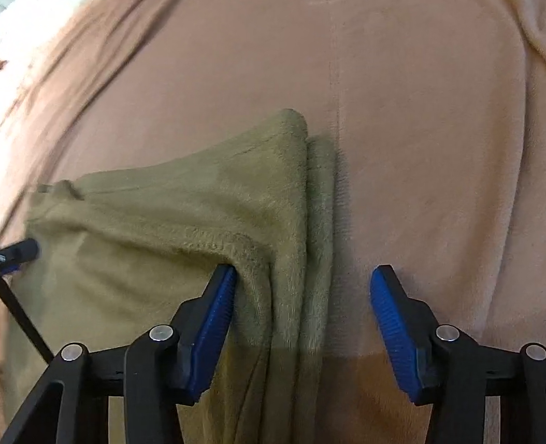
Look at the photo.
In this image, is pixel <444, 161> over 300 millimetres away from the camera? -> no
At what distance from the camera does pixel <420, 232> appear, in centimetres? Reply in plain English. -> Pixel <420, 232> is at a depth of 14.4 centimetres.
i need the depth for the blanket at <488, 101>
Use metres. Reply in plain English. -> The z-distance from the camera to the blanket at <488, 101> is 0.156 metres.
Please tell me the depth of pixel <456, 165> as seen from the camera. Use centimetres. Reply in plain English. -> In camera coordinates, pixel <456, 165> has a depth of 15.1 centimetres.
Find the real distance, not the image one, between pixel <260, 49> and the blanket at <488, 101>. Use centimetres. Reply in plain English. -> As the crow flies, pixel <260, 49> to the blanket at <488, 101> is 17.9 centimetres.
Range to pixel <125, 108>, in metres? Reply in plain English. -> Seen from the camera, pixel <125, 108> lies at a depth of 0.290 metres.
